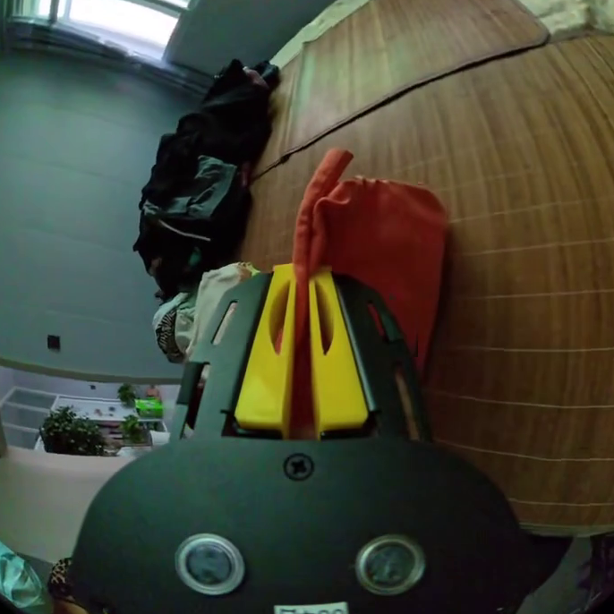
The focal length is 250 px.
**Question:** The spot at x=471, y=225: less than 0.86 m from camera?
1: Yes
2: No
**Answer:** 1: Yes

**Question:** distance from camera to the spot at x=471, y=204?
1: 0.18 m
2: 0.37 m
**Answer:** 2: 0.37 m

**Question:** Camera distance of the spot at x=505, y=406?
1: 0.14 m
2: 1.41 m
3: 0.30 m
4: 0.65 m
**Answer:** 3: 0.30 m

**Question:** Distance, the spot at x=174, y=119 to the spot at x=505, y=406?
1: 3.40 m
2: 5.15 m
**Answer:** 1: 3.40 m

**Question:** depth from camera for the spot at x=360, y=130
1: 0.29 m
2: 0.57 m
**Answer:** 2: 0.57 m

**Question:** From the camera, how far is the spot at x=433, y=388?
1: 1.70 m
2: 0.40 m
3: 0.82 m
4: 0.19 m
**Answer:** 2: 0.40 m

**Question:** Guess how far the spot at x=174, y=119 is from the lens.
1: 2.08 m
2: 1.03 m
**Answer:** 1: 2.08 m

